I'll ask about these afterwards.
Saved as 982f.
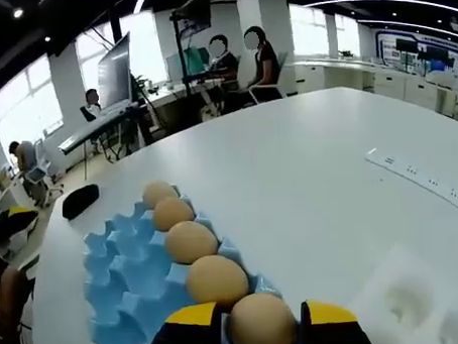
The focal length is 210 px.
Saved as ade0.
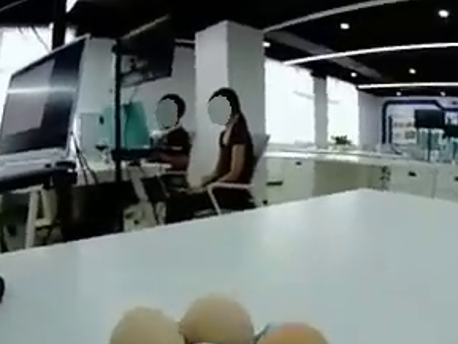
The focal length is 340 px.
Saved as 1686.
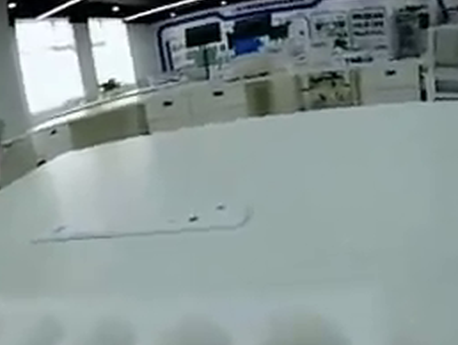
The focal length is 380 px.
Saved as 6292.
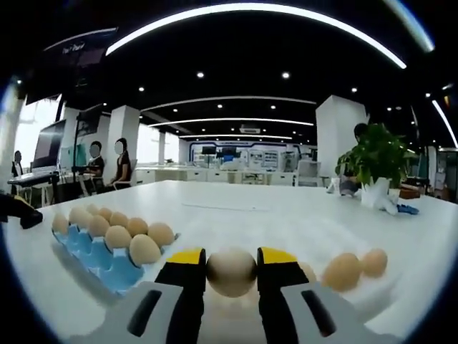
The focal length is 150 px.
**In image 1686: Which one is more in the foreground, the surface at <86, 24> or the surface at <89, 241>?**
the surface at <89, 241>

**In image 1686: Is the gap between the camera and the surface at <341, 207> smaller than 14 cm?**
no

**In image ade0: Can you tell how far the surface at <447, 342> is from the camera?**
about 18.6 cm

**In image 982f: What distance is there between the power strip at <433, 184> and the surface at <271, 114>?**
about 44.1 cm

